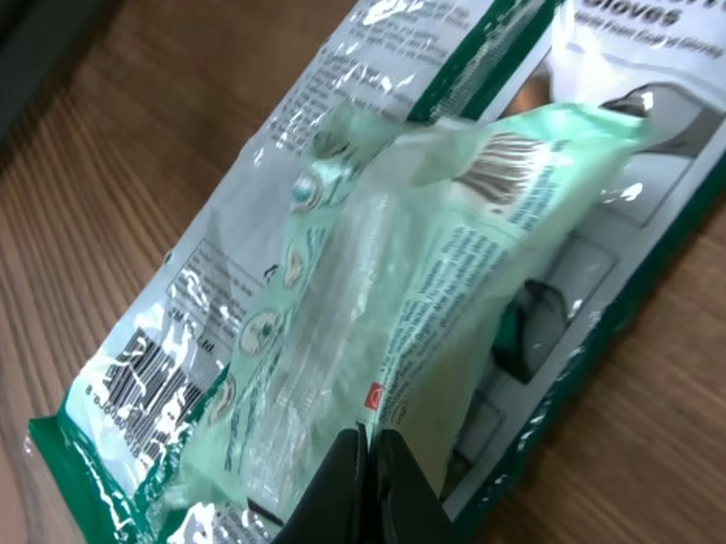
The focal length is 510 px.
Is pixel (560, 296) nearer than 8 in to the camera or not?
yes
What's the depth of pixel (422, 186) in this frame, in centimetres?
Pixel (422, 186) sits about 10.5 cm away.
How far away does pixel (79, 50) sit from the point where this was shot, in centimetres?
Close to 29.1 cm.
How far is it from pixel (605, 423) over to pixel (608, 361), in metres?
I get 0.015 m.
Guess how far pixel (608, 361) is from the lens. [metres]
Maybe 0.125 m.
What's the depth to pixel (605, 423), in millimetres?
About 122 mm.
